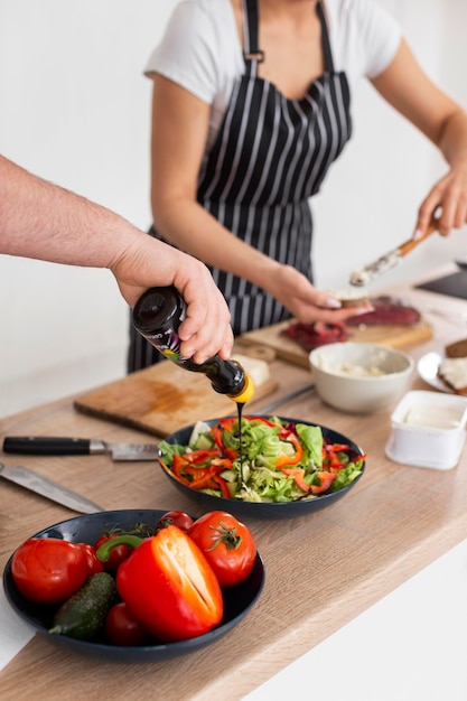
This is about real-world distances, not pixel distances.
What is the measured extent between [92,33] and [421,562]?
2.57m

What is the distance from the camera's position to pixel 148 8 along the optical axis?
11.2 ft

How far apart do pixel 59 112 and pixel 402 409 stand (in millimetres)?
2100

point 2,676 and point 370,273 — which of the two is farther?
point 370,273

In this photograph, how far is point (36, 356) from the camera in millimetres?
3451

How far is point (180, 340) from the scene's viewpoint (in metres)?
1.23

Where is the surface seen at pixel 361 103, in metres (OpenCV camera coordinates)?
(0.67, -1.30, 4.61)

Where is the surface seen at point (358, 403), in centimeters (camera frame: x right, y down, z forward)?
(25, 11, 174)

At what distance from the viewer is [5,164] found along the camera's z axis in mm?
1064

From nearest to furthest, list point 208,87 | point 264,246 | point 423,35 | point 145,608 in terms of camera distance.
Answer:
point 145,608
point 208,87
point 264,246
point 423,35

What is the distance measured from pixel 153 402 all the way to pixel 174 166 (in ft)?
1.92

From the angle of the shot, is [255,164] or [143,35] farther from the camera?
[143,35]

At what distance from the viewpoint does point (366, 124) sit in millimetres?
4688

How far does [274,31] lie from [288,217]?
0.50 m

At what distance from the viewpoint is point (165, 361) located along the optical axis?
6.76 ft

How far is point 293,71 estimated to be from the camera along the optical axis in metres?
2.26

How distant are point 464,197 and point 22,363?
6.20 feet

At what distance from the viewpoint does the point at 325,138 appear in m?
2.32

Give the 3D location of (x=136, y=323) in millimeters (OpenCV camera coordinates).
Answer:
(-134, -38, 1209)

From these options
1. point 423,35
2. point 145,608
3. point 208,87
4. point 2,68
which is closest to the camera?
point 145,608

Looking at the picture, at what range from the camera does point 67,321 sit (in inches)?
139

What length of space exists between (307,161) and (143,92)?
1.40 meters
